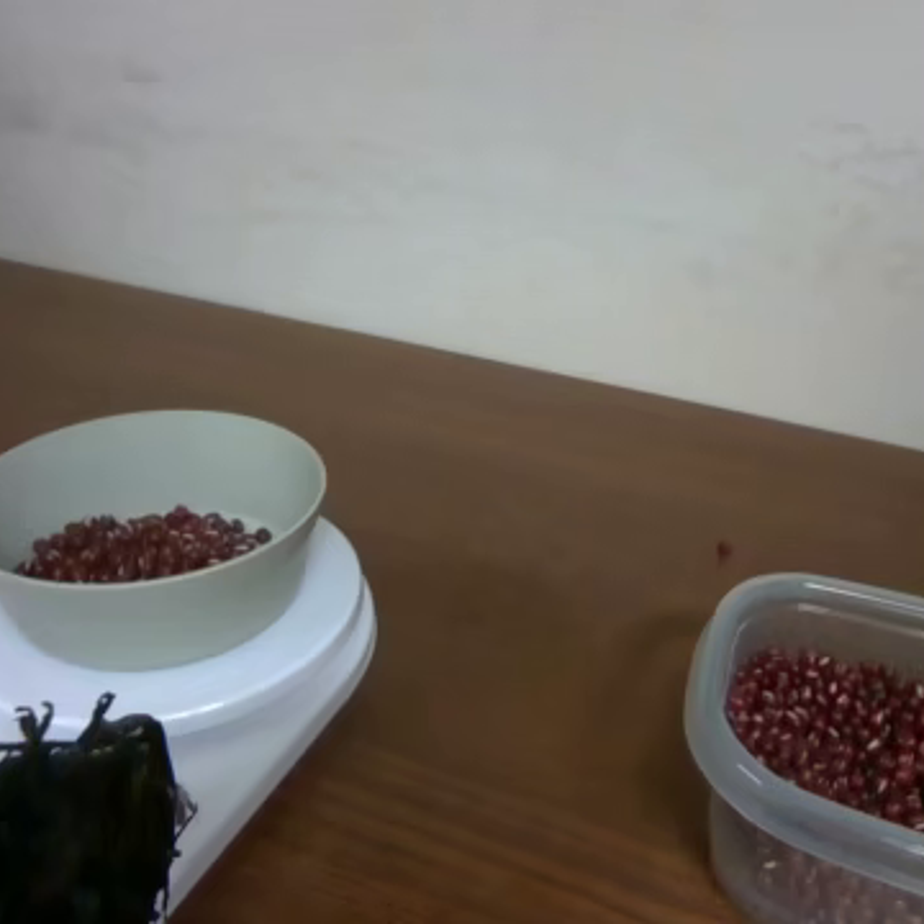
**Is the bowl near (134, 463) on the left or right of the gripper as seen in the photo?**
Left.

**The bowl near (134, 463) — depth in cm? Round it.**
34 cm.

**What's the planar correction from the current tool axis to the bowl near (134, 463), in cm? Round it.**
Left: 19 cm and down: 7 cm.

